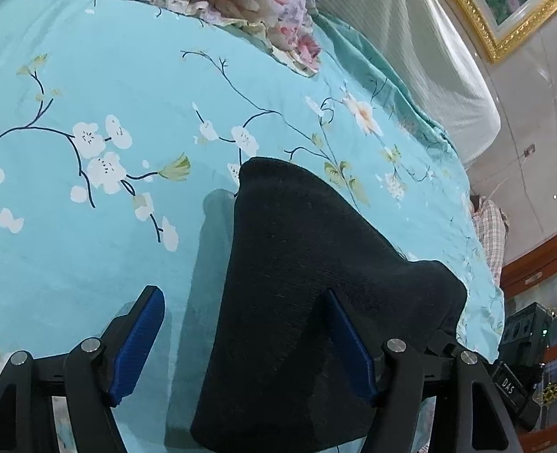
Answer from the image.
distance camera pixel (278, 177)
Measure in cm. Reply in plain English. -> Roughly 15.0 cm from the viewpoint.
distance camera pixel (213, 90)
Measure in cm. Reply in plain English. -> Roughly 22.1 cm from the viewpoint.
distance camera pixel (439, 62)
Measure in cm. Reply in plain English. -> Roughly 53.6 cm from the viewpoint.
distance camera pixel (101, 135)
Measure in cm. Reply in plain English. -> Roughly 13.6 cm from the viewpoint.
